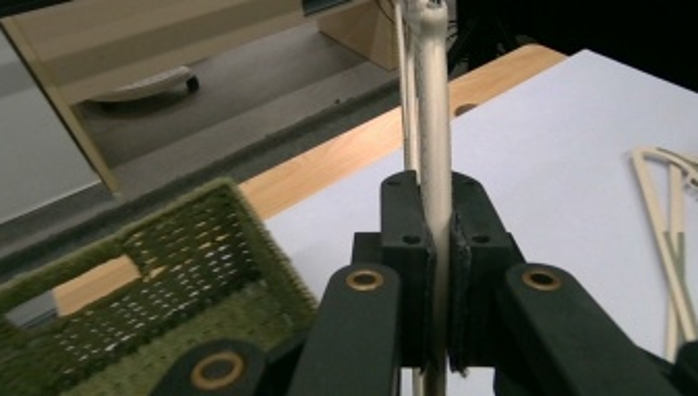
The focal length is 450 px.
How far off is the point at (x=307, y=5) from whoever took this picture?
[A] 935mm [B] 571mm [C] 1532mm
[C]

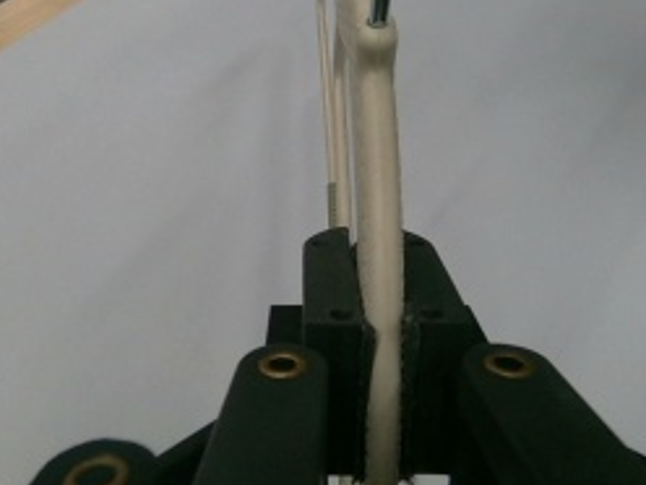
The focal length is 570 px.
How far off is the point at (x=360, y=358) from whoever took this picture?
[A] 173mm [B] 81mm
[B]

